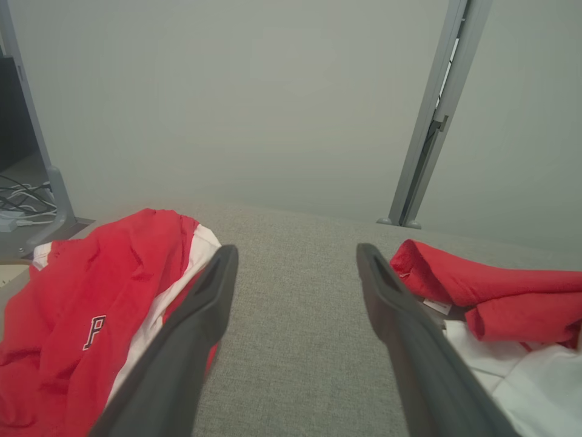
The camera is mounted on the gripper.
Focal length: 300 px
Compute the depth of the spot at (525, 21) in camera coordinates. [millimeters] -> About 518 millimeters.
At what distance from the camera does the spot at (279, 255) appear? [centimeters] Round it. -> The camera is 37 centimeters from the spot at (279, 255).
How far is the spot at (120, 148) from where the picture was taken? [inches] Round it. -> Looks like 32 inches.
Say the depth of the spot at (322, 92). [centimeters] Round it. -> Around 65 centimeters.
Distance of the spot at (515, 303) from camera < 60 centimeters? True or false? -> True.
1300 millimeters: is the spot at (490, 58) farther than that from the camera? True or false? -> False.
